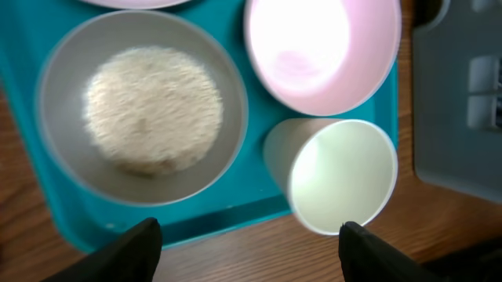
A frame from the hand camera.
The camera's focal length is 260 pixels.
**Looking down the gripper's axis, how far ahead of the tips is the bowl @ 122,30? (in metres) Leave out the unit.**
0.098

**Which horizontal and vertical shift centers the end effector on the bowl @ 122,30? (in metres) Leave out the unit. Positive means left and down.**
0.078, -0.066

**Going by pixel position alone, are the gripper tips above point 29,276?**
yes

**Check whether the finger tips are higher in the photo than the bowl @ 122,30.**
no

